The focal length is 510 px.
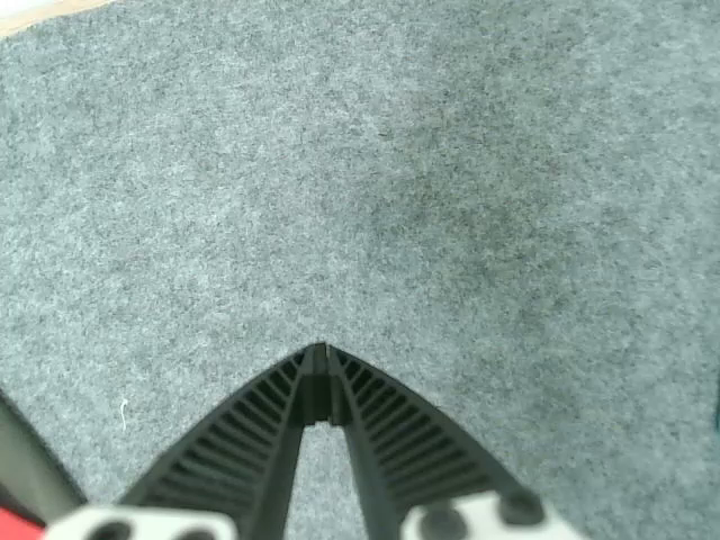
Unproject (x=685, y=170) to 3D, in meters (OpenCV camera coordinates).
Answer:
(0.134, -0.041, 0.208)

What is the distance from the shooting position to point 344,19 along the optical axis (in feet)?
0.757

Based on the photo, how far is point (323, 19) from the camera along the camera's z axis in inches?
9.13

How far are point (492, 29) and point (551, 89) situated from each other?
0.037 meters

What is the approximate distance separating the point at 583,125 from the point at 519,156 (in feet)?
0.096

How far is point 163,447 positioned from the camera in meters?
0.217

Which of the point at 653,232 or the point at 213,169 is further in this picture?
the point at 213,169

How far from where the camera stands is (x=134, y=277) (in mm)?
228

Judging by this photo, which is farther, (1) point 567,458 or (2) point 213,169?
(2) point 213,169

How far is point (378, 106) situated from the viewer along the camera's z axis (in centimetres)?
22.5

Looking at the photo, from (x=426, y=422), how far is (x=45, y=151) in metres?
0.229

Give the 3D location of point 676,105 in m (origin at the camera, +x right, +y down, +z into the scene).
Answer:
(0.132, -0.069, 0.211)

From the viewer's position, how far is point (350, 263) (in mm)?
218

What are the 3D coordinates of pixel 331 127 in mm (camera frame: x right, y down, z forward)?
(-12, -64, 226)

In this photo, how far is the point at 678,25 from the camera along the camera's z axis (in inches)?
8.46

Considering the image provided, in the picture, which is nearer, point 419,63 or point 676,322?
point 676,322

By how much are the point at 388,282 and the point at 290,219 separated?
5.1 centimetres

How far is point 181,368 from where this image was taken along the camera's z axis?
0.221m

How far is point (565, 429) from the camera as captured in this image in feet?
0.661

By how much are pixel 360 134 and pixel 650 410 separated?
163 millimetres

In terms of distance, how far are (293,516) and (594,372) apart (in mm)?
135
